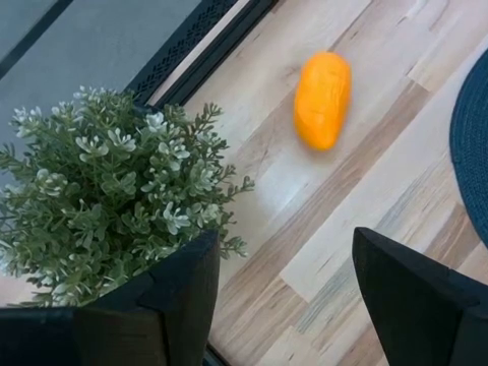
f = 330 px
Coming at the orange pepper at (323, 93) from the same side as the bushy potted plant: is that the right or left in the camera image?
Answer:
left
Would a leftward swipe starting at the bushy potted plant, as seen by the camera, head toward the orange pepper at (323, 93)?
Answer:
no
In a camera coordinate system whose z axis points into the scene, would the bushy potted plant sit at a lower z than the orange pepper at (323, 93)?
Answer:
yes
